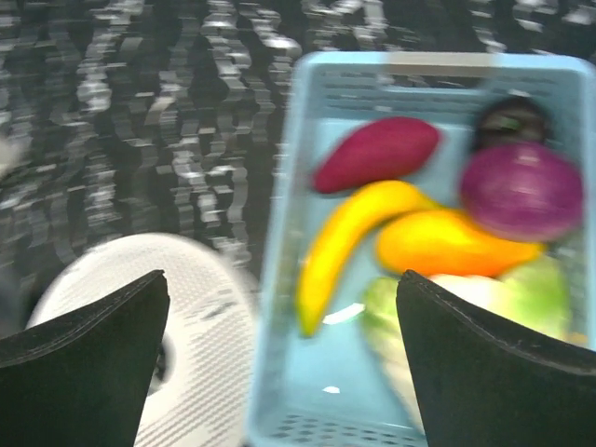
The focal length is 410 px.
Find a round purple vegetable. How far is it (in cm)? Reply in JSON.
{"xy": [522, 191], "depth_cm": 24.2}
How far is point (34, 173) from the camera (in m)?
0.442
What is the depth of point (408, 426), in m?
0.316
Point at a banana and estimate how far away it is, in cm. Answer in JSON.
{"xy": [347, 237], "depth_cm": 33.1}
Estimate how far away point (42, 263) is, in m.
0.415
